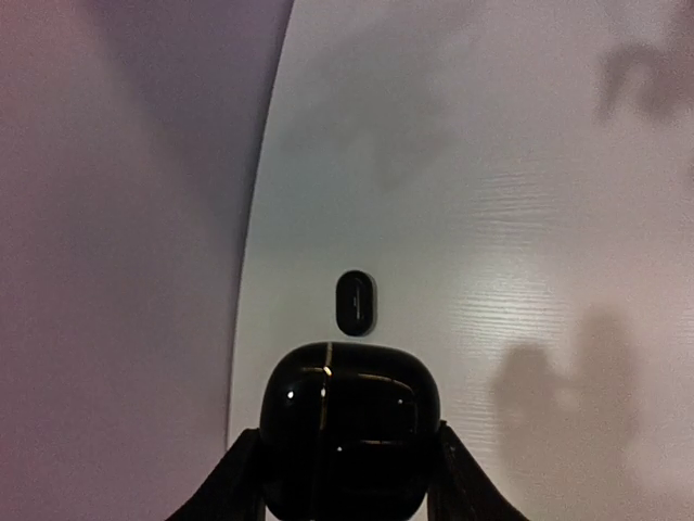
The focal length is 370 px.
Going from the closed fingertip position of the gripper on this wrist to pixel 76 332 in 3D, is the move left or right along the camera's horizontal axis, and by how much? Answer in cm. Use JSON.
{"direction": "left", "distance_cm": 26.1}

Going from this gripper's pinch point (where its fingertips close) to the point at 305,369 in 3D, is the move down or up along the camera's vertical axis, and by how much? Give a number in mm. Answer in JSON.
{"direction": "up", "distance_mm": 27}

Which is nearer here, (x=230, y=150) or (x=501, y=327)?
(x=501, y=327)

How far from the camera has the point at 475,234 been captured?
334mm

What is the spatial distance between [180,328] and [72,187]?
0.20 meters

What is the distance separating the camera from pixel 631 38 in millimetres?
267

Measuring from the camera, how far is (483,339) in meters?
0.31

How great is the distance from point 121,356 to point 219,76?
0.38m

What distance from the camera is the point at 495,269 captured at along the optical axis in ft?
1.05

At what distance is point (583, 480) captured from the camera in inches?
9.28

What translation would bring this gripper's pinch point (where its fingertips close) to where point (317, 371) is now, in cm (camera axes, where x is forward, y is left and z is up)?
(-1.2, 0.6, 2.6)

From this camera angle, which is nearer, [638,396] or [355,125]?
[638,396]

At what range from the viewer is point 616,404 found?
238mm

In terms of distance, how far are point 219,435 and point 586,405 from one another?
43.6 cm

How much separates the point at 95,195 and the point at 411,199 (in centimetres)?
32.6

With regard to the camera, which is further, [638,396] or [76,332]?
[76,332]

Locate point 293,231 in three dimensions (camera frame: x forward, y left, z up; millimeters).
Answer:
(448, 62, 29)

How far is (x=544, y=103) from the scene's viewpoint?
0.32m

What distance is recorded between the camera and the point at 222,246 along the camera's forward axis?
0.46 metres

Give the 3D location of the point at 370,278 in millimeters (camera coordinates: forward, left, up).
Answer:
(379, -27, -24)

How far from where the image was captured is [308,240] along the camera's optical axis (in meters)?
0.43

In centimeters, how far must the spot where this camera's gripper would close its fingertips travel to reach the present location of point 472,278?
26.6

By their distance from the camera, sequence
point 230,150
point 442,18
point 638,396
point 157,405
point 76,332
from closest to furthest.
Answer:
1. point 638,396
2. point 76,332
3. point 157,405
4. point 442,18
5. point 230,150

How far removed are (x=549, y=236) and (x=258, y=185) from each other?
370 millimetres

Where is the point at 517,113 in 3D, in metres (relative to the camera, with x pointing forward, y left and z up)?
(0.329, -0.177, 0.144)

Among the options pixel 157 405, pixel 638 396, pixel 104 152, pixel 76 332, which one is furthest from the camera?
pixel 157 405

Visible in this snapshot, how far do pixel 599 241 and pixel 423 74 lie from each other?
0.27 meters
